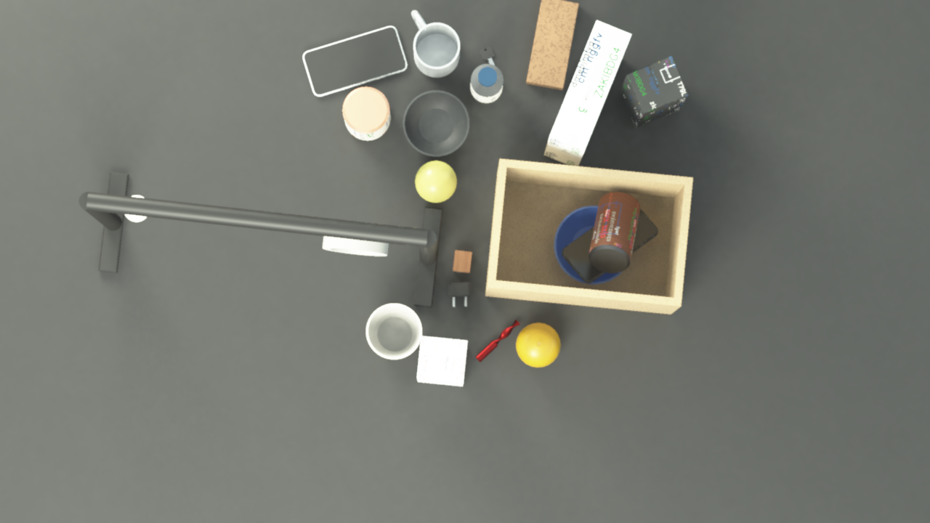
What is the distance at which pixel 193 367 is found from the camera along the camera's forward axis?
520.2cm

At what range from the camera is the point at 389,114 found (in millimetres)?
5164

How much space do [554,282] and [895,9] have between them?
0.709m

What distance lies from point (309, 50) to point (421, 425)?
631mm

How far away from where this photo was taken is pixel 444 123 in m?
5.229

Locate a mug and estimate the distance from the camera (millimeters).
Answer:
(435, 48), 5238 millimeters

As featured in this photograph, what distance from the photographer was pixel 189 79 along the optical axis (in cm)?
523.5

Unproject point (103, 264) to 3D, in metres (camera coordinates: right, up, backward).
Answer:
(-0.580, -0.004, -5.201)

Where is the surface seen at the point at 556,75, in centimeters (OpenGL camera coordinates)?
(14.7, 29.9, -521.7)

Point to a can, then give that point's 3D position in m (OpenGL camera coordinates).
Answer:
(614,232), at (0.233, 0.045, -5.058)

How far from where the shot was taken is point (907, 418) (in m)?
5.204

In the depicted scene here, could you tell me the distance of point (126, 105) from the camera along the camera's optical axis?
523.1 cm

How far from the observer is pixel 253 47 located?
17.191 ft

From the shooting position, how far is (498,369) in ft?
17.076

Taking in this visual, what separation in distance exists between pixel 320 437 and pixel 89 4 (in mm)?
793

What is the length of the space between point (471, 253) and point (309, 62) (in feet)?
1.333
